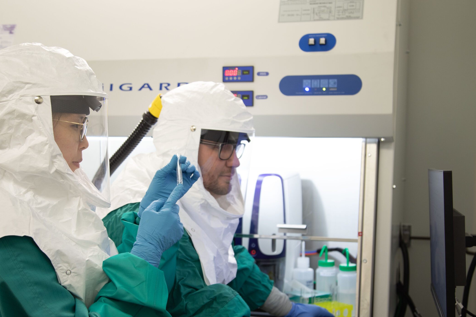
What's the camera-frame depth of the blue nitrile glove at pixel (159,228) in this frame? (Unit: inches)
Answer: Approximately 54.6 in
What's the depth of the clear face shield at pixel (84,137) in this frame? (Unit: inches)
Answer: Approximately 55.4 in
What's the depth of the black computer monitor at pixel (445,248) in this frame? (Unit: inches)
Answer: Approximately 52.3 in
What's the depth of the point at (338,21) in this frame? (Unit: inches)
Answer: Approximately 69.6 in
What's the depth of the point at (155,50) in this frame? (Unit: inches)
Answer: Approximately 74.5 in
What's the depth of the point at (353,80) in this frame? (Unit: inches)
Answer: Approximately 68.6 in
